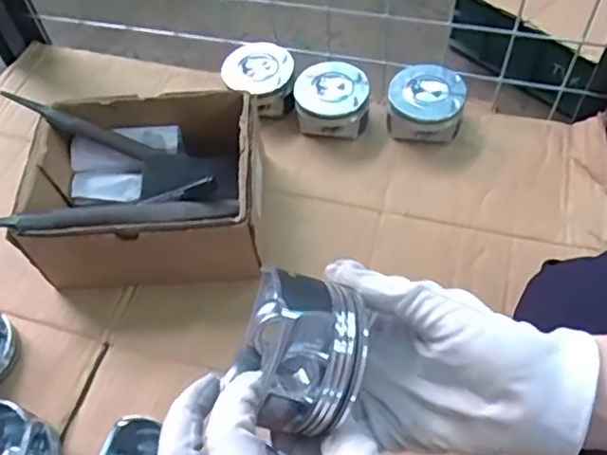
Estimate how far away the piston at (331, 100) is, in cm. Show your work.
Endpoints: (331, 61), (331, 137)
True span ≈ 8.0 cm
Span in pixels = 137 − 61 = 76 px
Focal length ≈ 610 px
Distance = focal length × true span / span in pixels = 610 × 8.0 / 76 = 64.2 cm
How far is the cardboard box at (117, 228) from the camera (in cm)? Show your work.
Endpoints: (18, 192), (261, 192)
True span ≈ 22.2 cm
Span in pixels = 261 − 18 = 243 px
Distance = focal length × true span / span in pixels = 610 × 22.2 / 243 = 55.7 cm
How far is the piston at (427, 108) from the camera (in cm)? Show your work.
Endpoints: (386, 97), (466, 97)
True span ≈ 8.2 cm
Span in pixels = 466 − 386 = 80 px
Distance = focal length × true span / span in pixels = 610 × 8.2 / 80 = 62.5 cm
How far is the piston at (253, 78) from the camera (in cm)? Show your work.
Endpoints: (261, 42), (261, 116)
True span ≈ 8.0 cm
Span in pixels = 116 − 42 = 74 px
Distance = focal length × true span / span in pixels = 610 × 8.0 / 74 = 65.9 cm
